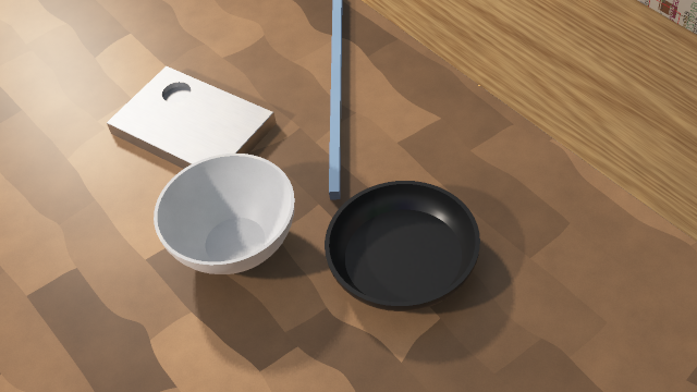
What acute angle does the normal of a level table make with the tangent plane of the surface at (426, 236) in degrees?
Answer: 90°.
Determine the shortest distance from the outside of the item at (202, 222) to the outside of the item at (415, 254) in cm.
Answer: 2.6 cm.
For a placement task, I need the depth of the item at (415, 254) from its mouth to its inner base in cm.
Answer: 1.9 cm.
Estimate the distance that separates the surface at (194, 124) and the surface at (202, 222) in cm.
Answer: 10.3 cm.
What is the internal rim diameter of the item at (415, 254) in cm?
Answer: 10.7 cm.
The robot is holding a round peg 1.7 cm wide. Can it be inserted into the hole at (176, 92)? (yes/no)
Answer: Yes.
